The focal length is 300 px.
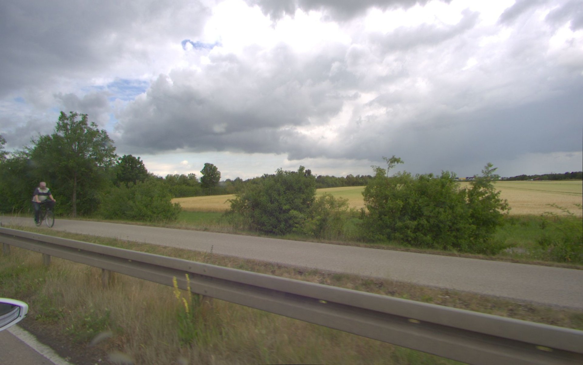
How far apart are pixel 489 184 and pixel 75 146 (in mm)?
21614

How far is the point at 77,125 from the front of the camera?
1725cm

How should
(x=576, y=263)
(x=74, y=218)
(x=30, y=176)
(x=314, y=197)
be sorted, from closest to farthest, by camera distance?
(x=576, y=263), (x=314, y=197), (x=74, y=218), (x=30, y=176)

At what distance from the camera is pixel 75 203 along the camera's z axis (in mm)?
17932

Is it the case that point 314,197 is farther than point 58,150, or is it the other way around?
point 58,150

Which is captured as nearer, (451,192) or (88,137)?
(451,192)

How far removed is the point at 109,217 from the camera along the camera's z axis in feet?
53.0

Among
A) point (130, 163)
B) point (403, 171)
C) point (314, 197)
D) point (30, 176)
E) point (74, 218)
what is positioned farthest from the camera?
point (130, 163)

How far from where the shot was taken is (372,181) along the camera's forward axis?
966 cm

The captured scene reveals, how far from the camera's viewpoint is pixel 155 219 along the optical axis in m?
14.8

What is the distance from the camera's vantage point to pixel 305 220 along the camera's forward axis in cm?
1067

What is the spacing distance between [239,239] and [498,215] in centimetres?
716

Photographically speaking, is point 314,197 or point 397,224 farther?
point 314,197

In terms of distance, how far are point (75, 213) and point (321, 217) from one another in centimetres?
1593

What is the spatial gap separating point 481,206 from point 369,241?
302 centimetres

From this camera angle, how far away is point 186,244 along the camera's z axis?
8.49 metres

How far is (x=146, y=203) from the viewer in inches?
605

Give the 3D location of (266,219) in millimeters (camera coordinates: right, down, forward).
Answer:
(-892, 1048, 10491)

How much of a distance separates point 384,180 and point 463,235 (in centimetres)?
281

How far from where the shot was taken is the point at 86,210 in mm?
20388

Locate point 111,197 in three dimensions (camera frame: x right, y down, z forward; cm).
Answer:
(-1013, 53, 1678)

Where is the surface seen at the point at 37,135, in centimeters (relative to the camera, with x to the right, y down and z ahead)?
(-1505, -298, 1766)

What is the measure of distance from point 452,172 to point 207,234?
7990 millimetres
